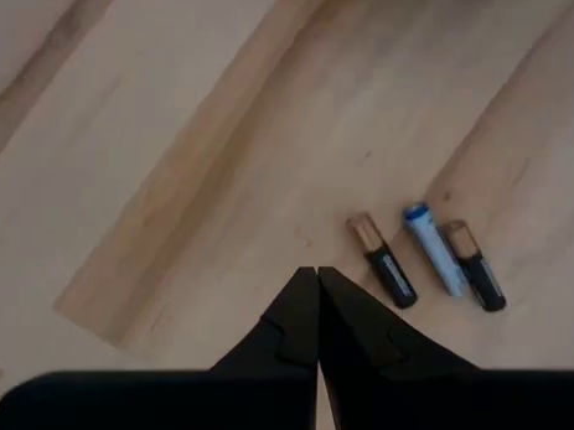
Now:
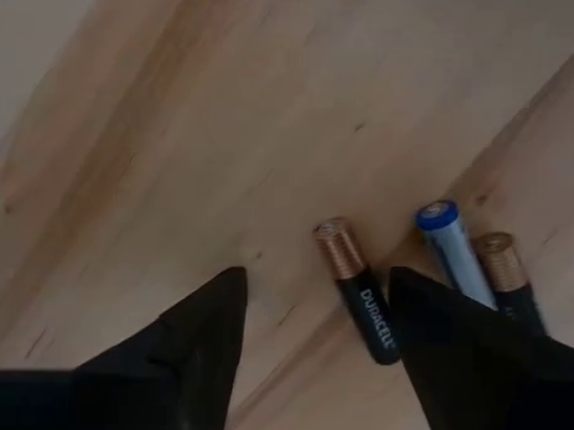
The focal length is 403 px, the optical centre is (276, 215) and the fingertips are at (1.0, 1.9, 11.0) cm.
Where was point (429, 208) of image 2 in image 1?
[410, 207]
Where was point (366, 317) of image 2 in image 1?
[388, 275]
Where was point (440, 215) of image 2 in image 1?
[417, 210]
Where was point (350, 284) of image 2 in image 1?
[374, 256]
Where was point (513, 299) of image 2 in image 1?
[470, 261]
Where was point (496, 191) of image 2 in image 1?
[451, 194]
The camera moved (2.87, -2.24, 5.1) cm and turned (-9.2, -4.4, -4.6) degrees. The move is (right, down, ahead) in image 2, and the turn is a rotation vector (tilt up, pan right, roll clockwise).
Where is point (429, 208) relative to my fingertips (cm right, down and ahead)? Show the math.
Same point in image 1: (410, 207)
Lens distortion: small
Without the rotation = (410, 207) rotated by (9.2, 4.4, 4.6) degrees = (450, 153)
Shift in y = 153 - 208 = -55 px
Pixels from centre = 153 - 215 = -62 px
Depth = (focal length * move down - pixels from centre * move ahead) / shift = (403 * (-2.24) - (-62) * 5.1) / (-55) = (-902.72 - (-316.2)) / (-55) = -586.52 / (-55) = 10.7 cm
Right of the camera = (x - centre x) * depth / focal length = (429 - 276) * 10.7 / 403 = 4.1 cm
Down from the camera = (y - centre y) * depth / focal length = (208 - 215) * 10.7 / 403 = -0.2 cm
Offset = (right, down, depth) - fingertips = (4.1, -0.2, 10.7) - (1.0, 1.9, 11.0) = (3.1, -2.1, -0.3) cm
Is that point where the fingertips would close? no
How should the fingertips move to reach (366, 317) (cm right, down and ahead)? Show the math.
Same point in image 1: (388, 275)
Lens distortion: small
Without the rotation = (388, 275) rotated by (9.2, 4.4, 4.6) degrees = (418, 221)
Shift in y = 221 - 317 = -96 px
Pixels from centre = 221 - 215 = 6 px
Depth = (focal length * move down - pixels from centre * move ahead) / shift = (403 * (-2.24) - 6 * 5.1) / (-96) = (-902.72 - 30.6) / (-96) = -933.32 / (-96) = 9.7 cm
Right of the camera = (x - centre x) * depth / focal length = (366 - 276) * 9.7 / 403 = 2.2 cm
Down from the camera = (y - centre y) * depth / focal length = (317 - 215) * 9.7 / 403 = 2.5 cm
Offset = (right, down, depth) - fingertips = (2.2, 2.5, 9.7) - (1.0, 1.9, 11.0) = (1.2, 0.6, -1.3) cm
Is that point where the fingertips would close? yes
